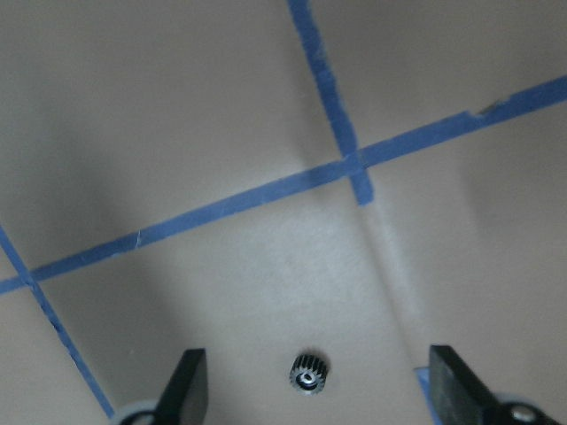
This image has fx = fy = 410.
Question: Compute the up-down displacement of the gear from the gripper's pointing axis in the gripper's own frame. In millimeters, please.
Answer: Down 49 mm.

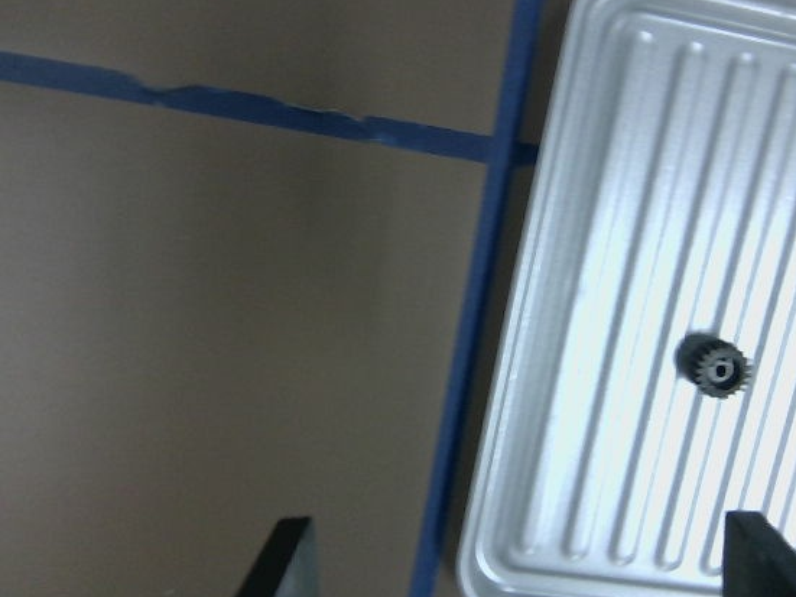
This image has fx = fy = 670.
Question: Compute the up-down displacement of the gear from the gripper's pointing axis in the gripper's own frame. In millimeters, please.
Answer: Up 22 mm.

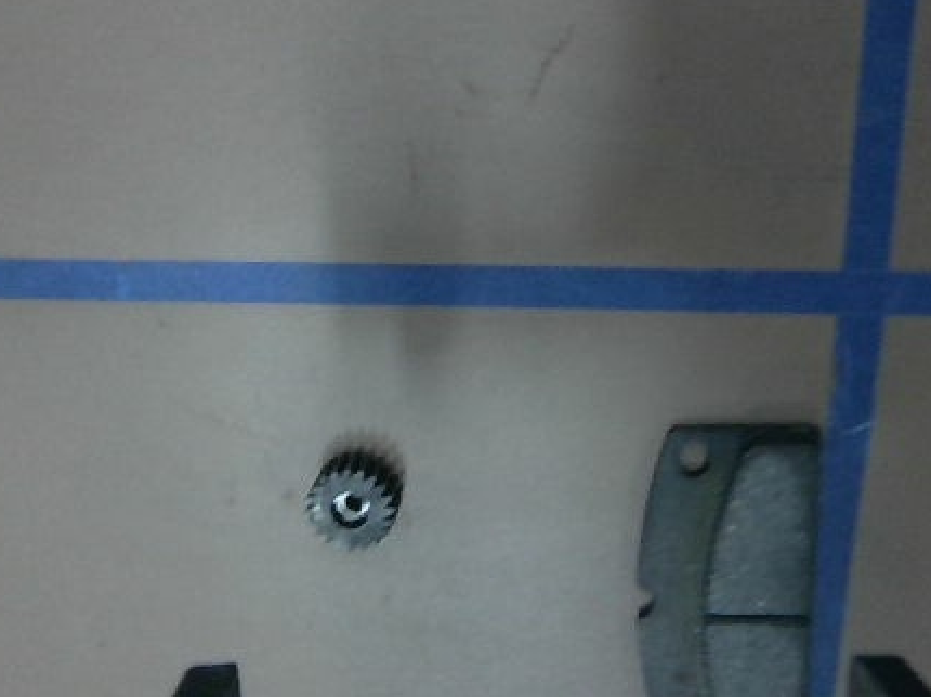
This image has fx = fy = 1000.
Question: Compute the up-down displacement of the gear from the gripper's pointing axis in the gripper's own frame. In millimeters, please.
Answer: Up 4 mm.

